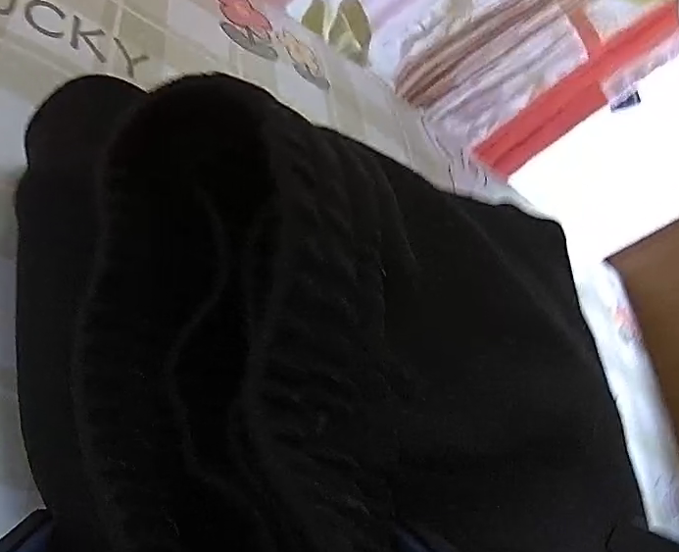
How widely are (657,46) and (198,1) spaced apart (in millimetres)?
492

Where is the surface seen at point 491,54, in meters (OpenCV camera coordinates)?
(0.140, -0.198, 0.622)

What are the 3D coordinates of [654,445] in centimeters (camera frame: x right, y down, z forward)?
(25.5, 12.6, 52.9)

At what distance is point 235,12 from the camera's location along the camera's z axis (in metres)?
0.342

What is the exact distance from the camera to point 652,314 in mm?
778

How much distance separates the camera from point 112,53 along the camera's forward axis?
0.807 ft

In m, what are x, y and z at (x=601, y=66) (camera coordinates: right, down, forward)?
(0.255, -0.202, 0.647)

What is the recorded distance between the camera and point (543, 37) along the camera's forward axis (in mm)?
608

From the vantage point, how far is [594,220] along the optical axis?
812 mm

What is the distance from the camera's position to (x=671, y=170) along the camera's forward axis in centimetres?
76.1

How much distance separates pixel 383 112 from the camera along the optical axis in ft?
1.391

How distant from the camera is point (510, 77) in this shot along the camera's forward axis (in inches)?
25.57

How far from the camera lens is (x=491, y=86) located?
656 mm
